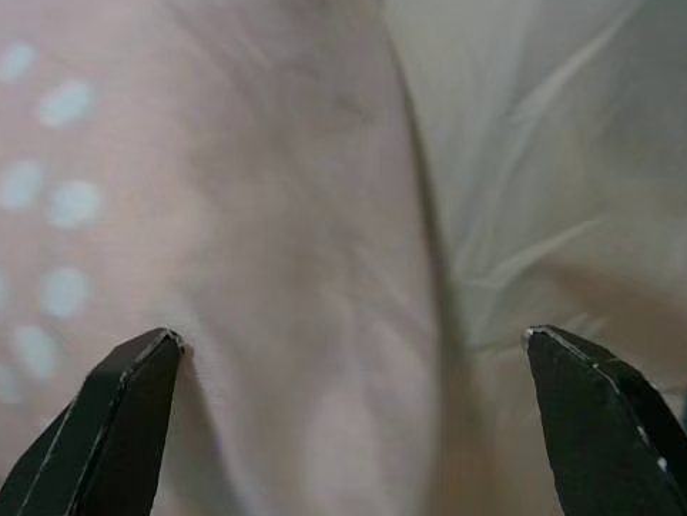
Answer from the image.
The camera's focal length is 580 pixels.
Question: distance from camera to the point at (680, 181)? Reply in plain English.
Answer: I'd estimate 29.3 cm.

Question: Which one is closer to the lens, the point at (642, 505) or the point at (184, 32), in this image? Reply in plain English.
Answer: The point at (642, 505) is the nearer one.

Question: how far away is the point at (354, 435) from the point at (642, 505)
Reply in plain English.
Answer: I get 6.2 cm.

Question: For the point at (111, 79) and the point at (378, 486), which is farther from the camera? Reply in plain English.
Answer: It's the point at (111, 79).

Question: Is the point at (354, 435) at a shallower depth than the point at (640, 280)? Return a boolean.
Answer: true

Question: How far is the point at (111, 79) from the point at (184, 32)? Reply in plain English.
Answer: Around 2.3 cm, point to point.

